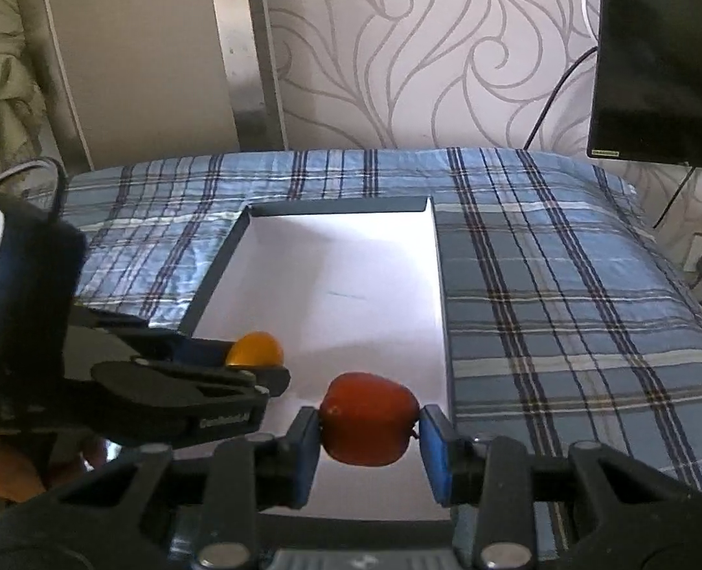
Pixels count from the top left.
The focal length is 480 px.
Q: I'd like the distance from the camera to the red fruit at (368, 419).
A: Around 5.3 inches
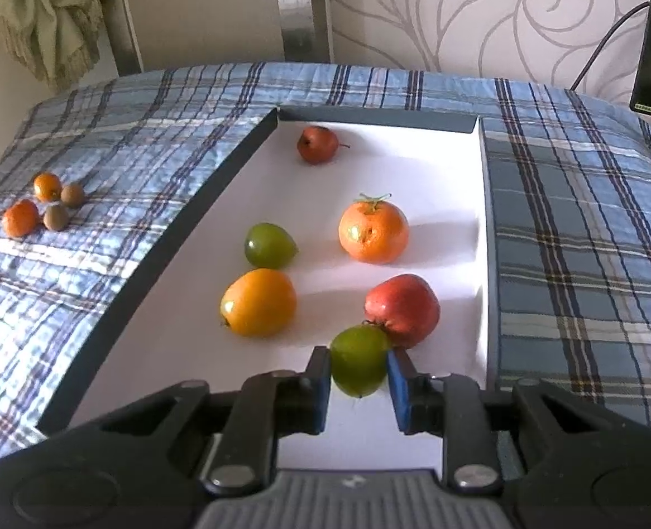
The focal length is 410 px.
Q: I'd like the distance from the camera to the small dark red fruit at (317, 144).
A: Around 12.7 inches
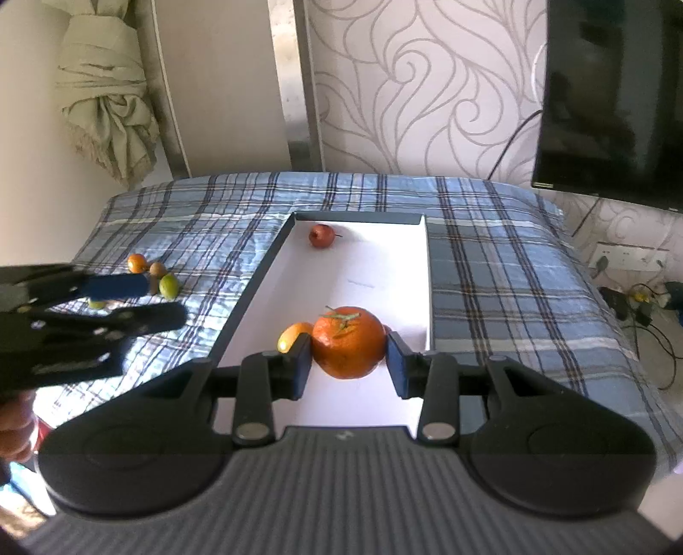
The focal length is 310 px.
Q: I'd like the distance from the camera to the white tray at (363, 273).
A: Around 14.3 inches
